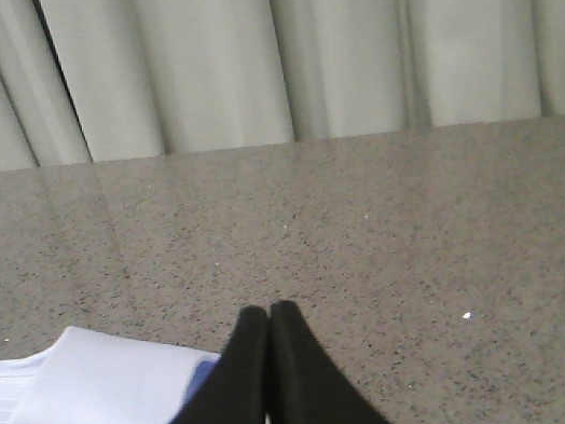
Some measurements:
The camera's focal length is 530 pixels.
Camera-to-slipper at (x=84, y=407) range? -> 254 mm.
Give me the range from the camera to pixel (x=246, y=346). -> 93 mm.
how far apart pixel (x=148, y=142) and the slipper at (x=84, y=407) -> 451 mm.
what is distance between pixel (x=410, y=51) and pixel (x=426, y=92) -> 53 mm.
